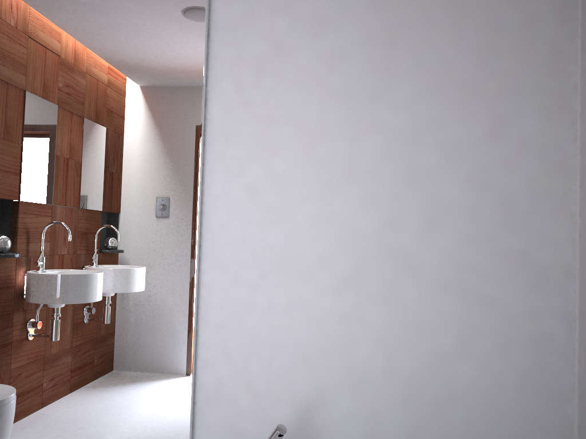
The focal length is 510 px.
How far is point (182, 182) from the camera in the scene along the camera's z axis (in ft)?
4.88

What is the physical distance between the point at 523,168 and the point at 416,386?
0.67m

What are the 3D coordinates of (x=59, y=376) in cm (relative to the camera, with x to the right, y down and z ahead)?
(-69, 47, 151)

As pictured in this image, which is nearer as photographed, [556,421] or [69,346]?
[556,421]

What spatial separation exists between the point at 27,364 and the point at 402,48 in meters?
1.44

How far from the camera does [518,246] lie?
1.39 metres

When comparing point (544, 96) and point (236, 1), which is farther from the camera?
point (236, 1)

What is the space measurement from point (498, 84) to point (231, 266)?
91 centimetres

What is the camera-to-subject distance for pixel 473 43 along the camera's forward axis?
1428 mm

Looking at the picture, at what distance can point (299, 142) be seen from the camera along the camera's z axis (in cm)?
147

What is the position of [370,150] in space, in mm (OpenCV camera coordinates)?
(221, -198, 1449)

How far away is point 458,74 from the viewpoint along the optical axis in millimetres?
1429

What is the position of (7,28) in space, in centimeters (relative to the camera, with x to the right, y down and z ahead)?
(-89, -59, 158)

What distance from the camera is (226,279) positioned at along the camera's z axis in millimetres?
1481

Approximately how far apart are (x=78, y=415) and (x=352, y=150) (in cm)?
112

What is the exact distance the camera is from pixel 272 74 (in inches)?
58.8

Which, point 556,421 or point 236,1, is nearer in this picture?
point 556,421

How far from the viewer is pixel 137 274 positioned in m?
1.49

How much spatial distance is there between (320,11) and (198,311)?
3.11 ft

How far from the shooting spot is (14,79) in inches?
61.7

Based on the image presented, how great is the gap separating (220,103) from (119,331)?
0.74 meters
